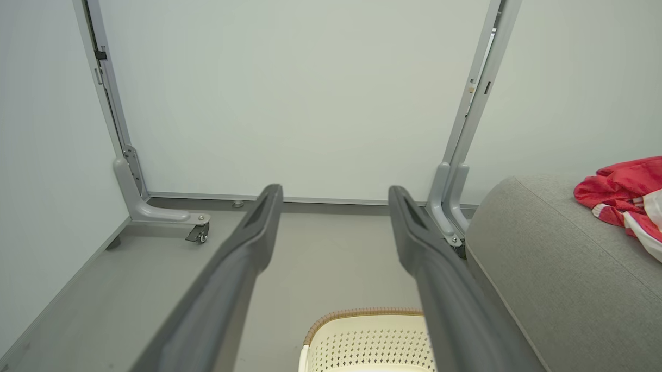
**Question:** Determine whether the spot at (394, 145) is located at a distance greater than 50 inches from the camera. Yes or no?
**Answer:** No

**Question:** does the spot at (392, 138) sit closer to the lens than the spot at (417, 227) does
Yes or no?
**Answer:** No

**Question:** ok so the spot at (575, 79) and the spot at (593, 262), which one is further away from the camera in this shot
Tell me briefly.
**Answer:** It's the spot at (575, 79).

